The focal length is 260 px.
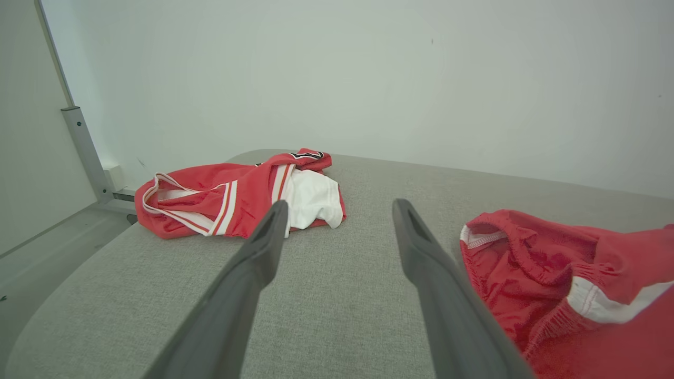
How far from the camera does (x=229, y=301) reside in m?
0.067

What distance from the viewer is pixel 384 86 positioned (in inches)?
24.99

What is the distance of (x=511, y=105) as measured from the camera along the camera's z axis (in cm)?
60.9

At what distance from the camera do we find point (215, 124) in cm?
74.5

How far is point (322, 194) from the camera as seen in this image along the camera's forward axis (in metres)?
0.328

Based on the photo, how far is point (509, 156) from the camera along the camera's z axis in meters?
0.663

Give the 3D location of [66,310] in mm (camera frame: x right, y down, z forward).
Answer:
(-250, 100, 219)

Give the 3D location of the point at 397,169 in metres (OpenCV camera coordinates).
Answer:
(0.111, -0.060, 0.472)

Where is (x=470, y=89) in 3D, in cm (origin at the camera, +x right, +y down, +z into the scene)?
(32.1, -27.2, 60.9)

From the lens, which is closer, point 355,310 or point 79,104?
point 355,310

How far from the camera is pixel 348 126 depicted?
69.3 centimetres

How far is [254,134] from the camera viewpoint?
2.435 feet

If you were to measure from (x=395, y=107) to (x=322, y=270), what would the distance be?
1.732ft

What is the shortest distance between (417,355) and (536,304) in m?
0.120

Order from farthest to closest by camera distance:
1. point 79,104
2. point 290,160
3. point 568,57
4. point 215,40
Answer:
point 79,104
point 215,40
point 568,57
point 290,160

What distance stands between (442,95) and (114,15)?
897 mm

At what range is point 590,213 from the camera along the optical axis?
1.232ft

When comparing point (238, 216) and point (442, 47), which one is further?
point (442, 47)

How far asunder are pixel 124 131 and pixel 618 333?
1.150 meters

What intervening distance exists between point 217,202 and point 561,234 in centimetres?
37.7

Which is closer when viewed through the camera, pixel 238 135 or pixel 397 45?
pixel 397 45

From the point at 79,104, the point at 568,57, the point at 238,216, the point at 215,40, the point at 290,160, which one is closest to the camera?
the point at 238,216

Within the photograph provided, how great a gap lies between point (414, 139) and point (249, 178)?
20.09 inches
